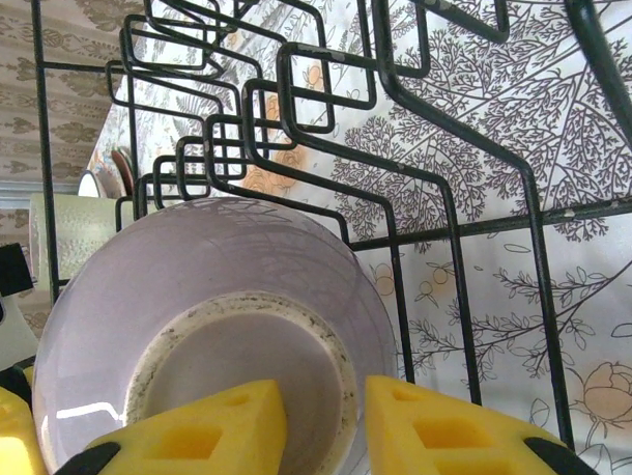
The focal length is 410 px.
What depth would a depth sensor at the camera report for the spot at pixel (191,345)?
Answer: Approx. 0.086m
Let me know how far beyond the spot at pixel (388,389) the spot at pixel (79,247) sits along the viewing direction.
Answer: Approx. 0.228m
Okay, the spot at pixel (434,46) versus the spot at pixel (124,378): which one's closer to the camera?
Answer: The spot at pixel (124,378)
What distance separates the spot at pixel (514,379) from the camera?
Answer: Approx. 0.144m
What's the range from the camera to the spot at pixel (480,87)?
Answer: Approx. 0.150m
